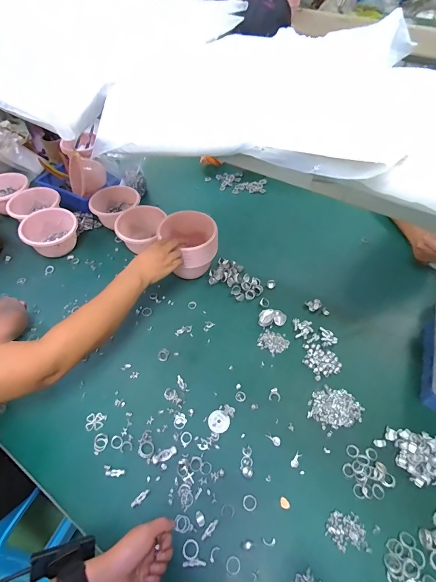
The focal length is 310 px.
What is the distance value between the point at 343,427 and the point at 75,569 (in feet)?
1.580

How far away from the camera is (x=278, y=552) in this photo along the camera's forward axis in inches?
19.47

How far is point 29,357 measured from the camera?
1.592 ft

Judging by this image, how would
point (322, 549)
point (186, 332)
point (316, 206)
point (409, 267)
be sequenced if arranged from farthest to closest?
point (316, 206) → point (409, 267) → point (186, 332) → point (322, 549)

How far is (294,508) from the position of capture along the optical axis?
1.744ft

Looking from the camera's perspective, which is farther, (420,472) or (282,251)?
(282,251)

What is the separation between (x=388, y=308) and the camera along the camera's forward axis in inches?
36.48

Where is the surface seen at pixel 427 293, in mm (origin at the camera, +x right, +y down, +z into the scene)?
(593, 7, 875)

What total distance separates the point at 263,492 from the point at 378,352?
1.316 ft

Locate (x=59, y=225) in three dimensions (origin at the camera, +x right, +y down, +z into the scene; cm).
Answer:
(-48.4, -20.1, 94.3)

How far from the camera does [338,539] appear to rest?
0.503 m

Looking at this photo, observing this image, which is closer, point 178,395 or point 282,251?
point 178,395

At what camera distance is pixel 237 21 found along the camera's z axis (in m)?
0.595

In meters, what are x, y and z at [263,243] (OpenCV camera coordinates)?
(0.163, -0.172, 1.107)

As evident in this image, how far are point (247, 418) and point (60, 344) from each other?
0.375 meters

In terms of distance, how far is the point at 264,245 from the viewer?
3.630 feet

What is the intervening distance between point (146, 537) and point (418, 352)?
26.14 inches

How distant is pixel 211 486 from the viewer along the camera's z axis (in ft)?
1.804

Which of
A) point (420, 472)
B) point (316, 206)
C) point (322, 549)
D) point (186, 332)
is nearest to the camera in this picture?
point (322, 549)

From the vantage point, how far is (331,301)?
83.4 cm

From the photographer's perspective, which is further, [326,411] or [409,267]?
[409,267]

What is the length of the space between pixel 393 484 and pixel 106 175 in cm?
108.3

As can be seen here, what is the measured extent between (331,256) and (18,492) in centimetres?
105.8
